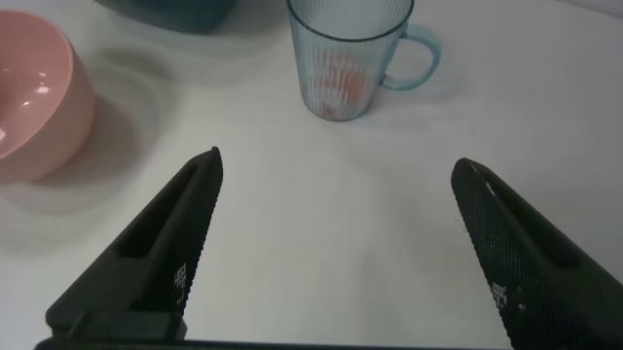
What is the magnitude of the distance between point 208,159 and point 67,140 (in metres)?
0.209

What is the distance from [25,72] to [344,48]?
11.80 inches

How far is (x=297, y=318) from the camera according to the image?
0.242m

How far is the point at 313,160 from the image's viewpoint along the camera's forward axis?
0.289m

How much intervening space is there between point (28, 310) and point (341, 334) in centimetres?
24.0

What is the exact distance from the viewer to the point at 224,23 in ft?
1.130

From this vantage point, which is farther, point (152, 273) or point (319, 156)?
point (319, 156)

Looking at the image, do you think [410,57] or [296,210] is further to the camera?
[410,57]

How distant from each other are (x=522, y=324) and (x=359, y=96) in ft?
0.700

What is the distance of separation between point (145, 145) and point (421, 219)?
0.257m

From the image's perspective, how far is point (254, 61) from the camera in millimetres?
327

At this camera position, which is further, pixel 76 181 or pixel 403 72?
pixel 403 72

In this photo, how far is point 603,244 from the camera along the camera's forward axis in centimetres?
26.7

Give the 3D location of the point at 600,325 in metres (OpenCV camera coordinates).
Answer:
(0.059, 0.030, 0.064)

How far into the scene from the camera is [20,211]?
0.267 m

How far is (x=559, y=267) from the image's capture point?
0.079 metres

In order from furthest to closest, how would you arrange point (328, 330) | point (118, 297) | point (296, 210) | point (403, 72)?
point (403, 72) → point (296, 210) → point (328, 330) → point (118, 297)

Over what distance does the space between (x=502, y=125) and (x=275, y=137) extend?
0.726ft

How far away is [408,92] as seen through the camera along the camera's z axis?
1.043 ft

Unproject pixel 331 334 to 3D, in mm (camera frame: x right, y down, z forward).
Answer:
(17, 119, 239)

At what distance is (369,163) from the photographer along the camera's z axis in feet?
0.951

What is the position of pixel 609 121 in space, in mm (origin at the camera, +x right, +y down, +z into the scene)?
(299, -57, 311)

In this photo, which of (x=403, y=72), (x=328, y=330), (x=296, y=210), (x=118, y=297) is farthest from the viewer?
(x=403, y=72)
